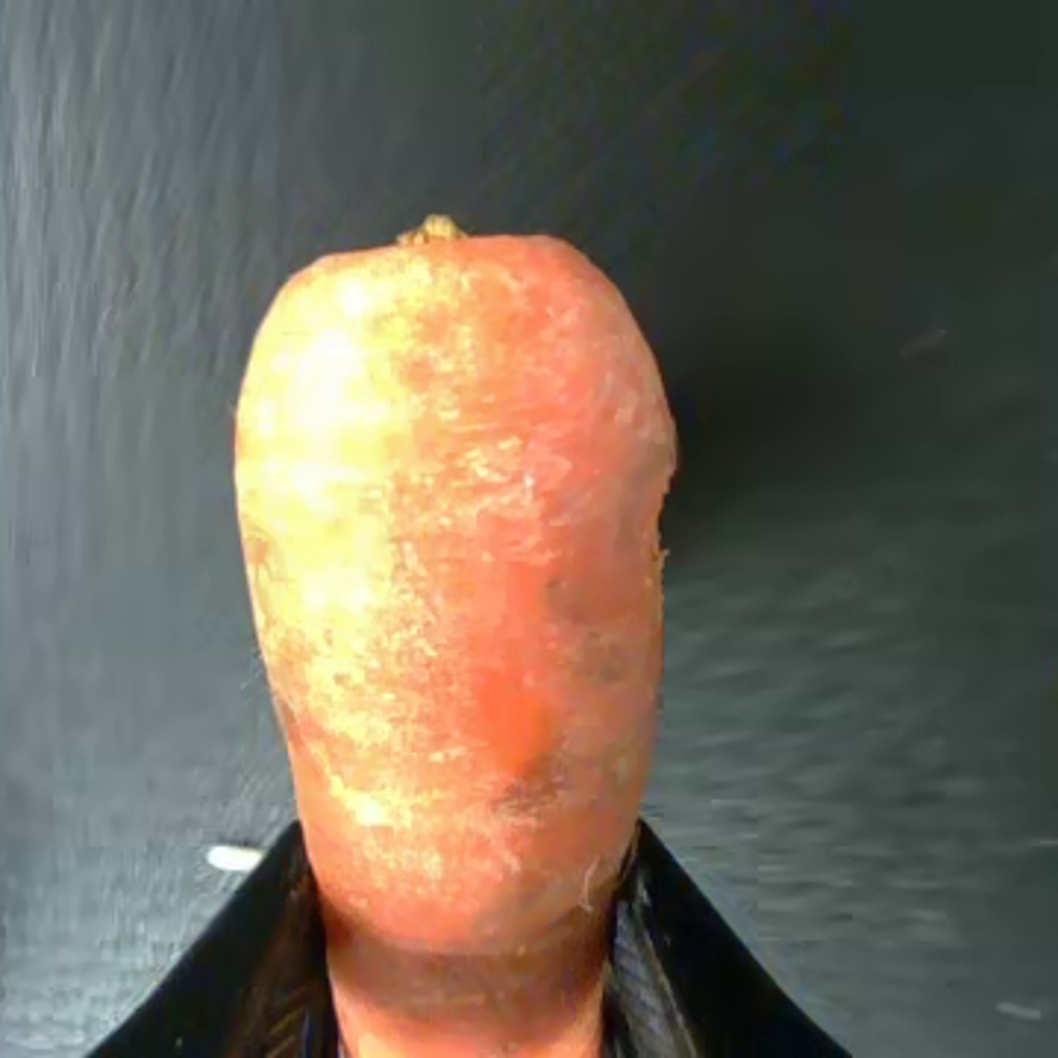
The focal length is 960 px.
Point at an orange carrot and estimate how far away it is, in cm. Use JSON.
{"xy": [454, 421], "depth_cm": 6.3}
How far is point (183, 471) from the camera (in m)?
0.119
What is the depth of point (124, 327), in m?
0.116
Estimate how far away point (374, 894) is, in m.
0.073
